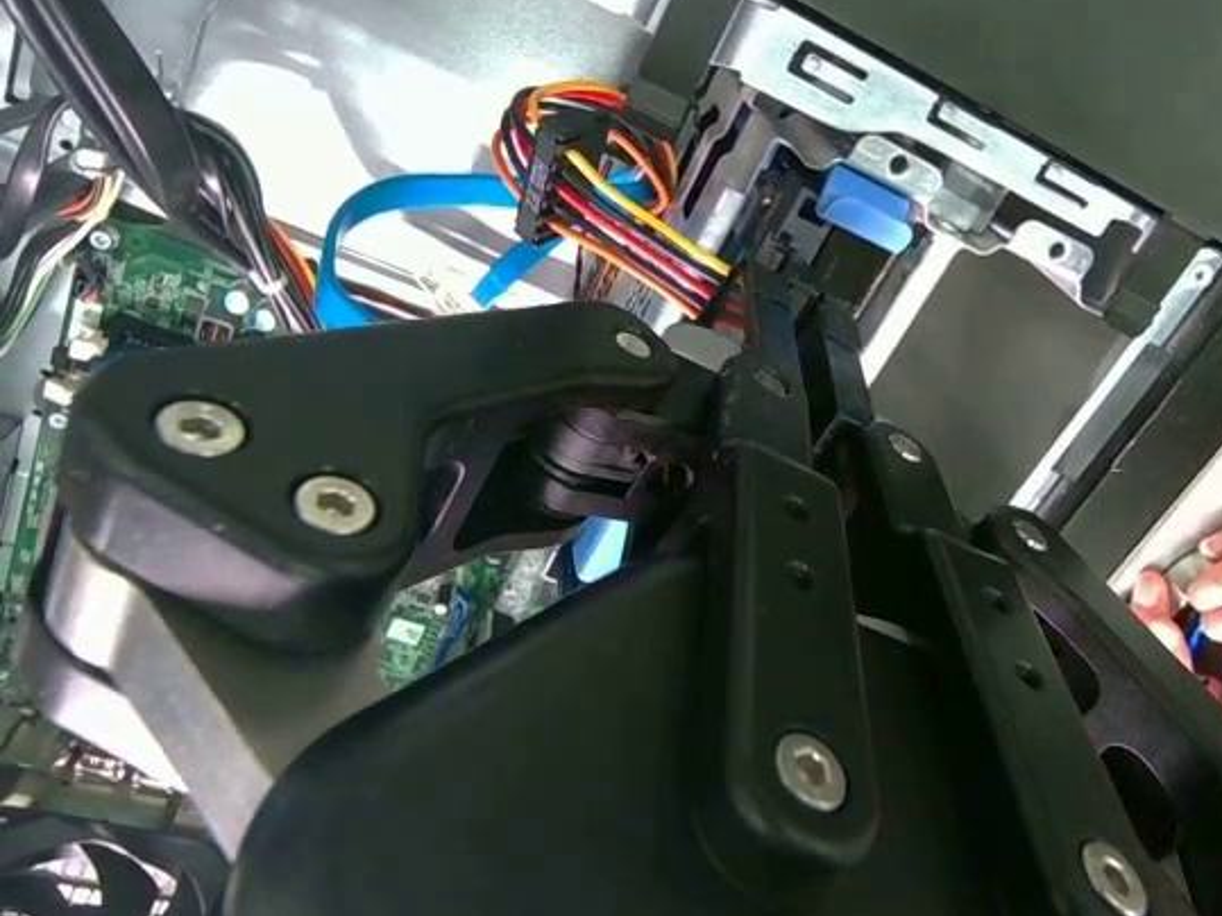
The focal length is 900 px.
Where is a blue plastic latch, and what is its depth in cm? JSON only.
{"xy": [864, 207], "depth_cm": 15.5}
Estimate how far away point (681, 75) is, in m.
0.134
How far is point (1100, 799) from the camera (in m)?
0.074
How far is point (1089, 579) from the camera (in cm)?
11.8
